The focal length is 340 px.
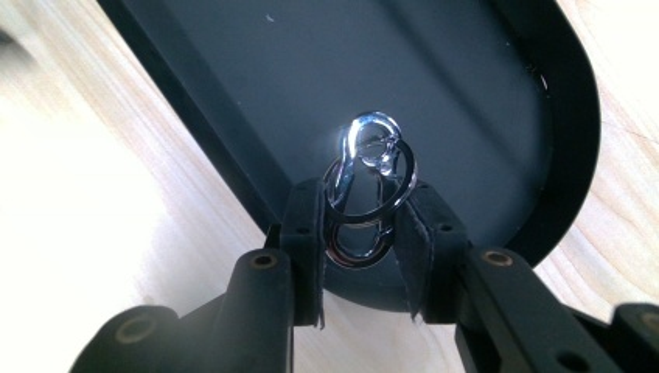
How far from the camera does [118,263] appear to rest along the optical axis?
17.8 centimetres

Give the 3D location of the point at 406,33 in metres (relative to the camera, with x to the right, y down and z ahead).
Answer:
(0.039, -0.077, 0.168)

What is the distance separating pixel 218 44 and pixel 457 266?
0.16m

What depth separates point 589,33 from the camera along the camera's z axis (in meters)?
0.17

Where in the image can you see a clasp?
(367, 190)

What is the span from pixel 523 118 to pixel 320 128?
4.00 inches

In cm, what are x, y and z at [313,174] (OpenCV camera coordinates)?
(-0.8, -0.6, 17.3)

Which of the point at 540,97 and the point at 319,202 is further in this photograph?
the point at 540,97

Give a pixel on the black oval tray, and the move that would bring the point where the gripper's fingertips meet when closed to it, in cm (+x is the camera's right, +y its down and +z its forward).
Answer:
(233,94), offset (-5.7, -5.6, 6.0)

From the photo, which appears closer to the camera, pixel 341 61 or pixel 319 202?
pixel 319 202

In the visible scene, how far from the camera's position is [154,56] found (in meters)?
0.17

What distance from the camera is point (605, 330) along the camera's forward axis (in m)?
0.06

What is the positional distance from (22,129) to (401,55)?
0.20 metres

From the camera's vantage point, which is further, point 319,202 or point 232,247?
point 232,247

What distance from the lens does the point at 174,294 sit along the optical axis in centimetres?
17.7

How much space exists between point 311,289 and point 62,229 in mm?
169

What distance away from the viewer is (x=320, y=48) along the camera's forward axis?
17.0cm

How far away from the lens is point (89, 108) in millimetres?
174

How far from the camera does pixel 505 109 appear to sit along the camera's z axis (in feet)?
0.55
